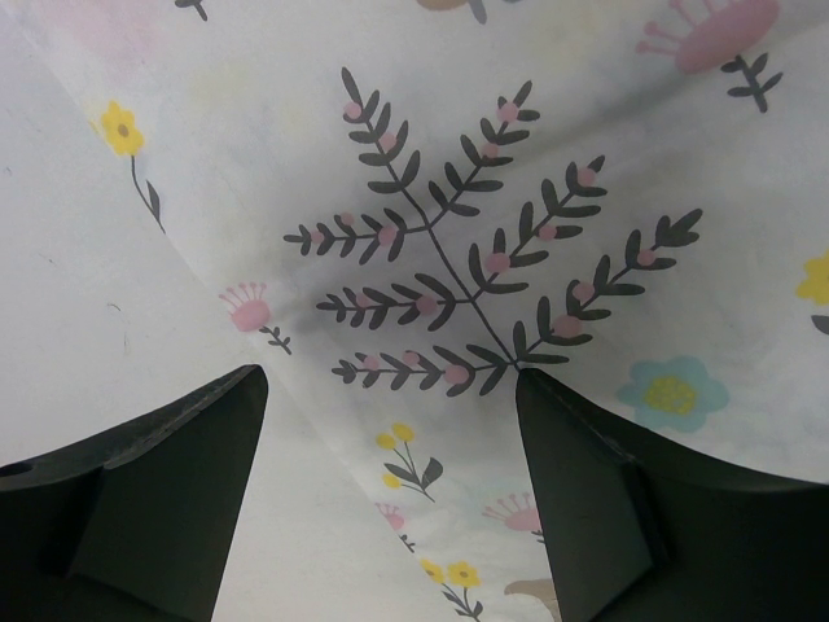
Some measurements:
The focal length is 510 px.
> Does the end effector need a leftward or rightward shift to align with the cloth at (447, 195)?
right
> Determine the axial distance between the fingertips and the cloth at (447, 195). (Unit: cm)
2.4
